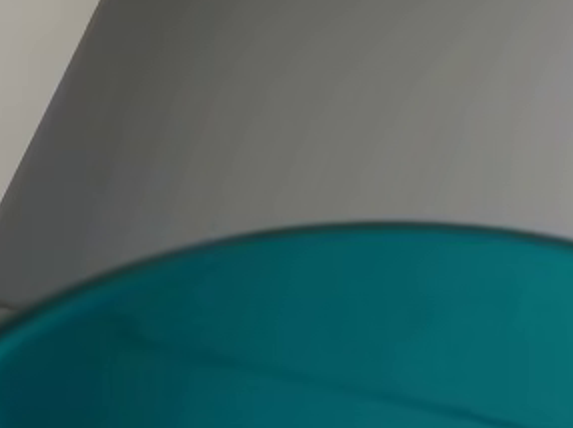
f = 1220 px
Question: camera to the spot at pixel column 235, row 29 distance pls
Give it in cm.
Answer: 71.3 cm

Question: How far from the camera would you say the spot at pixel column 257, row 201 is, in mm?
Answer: 665 mm

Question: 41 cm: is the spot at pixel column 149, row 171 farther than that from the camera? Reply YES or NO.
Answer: YES

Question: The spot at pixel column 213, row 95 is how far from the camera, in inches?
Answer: 27.4 in

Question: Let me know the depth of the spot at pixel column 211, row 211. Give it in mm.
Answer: 663 mm

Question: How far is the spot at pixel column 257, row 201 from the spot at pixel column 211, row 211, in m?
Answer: 0.025 m

